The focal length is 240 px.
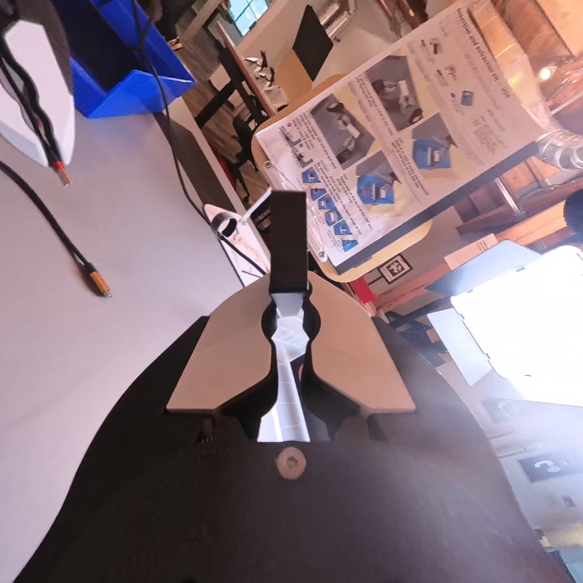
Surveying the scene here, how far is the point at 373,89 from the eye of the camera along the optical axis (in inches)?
17.48

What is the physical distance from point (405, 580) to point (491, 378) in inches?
27.46

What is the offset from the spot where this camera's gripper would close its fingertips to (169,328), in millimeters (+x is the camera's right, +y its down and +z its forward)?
(-145, 53, 149)

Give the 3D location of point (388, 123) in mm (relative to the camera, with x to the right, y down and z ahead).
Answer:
(178, -308, 449)

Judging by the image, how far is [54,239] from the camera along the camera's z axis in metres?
0.235

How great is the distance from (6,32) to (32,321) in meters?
0.205

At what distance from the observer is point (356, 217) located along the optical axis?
0.466 m

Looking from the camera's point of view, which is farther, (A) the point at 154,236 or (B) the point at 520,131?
(B) the point at 520,131

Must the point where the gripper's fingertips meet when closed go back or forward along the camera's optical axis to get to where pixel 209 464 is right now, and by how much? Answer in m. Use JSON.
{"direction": "back", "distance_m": 0.095}

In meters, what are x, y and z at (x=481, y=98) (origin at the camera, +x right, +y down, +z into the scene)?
(0.344, -0.348, 0.442)

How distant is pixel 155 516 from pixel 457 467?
0.060 metres

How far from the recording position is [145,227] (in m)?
0.343

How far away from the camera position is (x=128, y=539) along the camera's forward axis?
40 mm

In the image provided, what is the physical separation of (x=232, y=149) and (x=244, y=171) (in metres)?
0.353

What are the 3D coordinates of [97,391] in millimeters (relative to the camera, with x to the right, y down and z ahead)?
(-162, 83, 204)

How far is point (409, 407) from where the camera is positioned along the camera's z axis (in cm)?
6.4

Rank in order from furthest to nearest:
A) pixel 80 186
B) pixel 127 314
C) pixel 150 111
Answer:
pixel 150 111
pixel 80 186
pixel 127 314

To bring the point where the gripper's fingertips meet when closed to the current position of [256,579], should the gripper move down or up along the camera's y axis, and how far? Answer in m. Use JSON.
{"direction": "down", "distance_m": 0.052}

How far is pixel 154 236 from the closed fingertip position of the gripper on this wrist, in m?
0.289

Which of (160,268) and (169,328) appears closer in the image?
(169,328)

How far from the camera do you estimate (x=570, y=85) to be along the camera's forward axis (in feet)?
7.366

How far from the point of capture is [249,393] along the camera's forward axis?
0.220 feet

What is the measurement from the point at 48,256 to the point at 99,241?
0.055 meters

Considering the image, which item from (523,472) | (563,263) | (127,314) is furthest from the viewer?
(523,472)

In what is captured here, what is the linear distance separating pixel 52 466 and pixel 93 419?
0.034 m

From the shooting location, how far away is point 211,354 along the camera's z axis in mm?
79

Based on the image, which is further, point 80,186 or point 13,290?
point 80,186
